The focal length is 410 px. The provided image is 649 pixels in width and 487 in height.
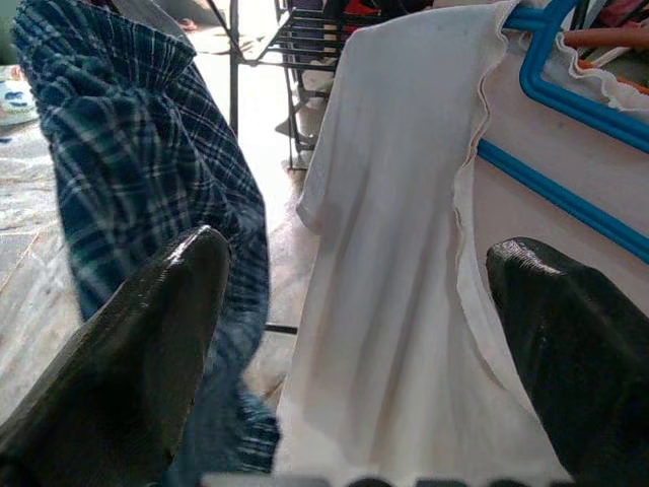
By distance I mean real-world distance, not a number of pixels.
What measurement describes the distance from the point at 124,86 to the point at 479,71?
0.636 ft

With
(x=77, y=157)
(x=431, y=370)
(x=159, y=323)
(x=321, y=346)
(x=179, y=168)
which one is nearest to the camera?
(x=159, y=323)

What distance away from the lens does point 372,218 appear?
0.340 metres

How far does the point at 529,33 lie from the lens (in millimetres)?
214

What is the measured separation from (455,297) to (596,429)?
22.9cm

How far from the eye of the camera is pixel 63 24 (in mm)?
201

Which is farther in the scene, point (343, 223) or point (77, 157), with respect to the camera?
point (343, 223)

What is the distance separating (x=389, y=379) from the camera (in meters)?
0.402

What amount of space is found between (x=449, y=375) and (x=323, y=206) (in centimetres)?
17.8

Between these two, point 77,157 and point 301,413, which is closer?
point 77,157

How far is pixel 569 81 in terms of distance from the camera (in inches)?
8.32

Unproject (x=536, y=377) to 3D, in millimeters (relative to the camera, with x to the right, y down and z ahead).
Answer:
(42, 27, 80)

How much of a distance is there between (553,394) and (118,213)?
7.77 inches

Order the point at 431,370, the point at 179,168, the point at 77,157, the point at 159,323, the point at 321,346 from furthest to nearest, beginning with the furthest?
the point at 321,346 > the point at 431,370 > the point at 179,168 > the point at 77,157 > the point at 159,323

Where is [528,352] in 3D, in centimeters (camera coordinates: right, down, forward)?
(4.1, 2.3, 8.3)

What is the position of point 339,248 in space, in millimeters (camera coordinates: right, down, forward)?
(13, 7, 385)

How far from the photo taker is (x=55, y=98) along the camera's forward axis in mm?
189

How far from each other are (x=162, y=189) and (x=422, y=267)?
193mm

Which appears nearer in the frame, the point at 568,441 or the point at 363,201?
the point at 568,441

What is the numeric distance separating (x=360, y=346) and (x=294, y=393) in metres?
0.147

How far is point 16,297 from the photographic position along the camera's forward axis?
1.025 m

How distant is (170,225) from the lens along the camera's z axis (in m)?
0.236

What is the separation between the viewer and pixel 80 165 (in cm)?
19.1
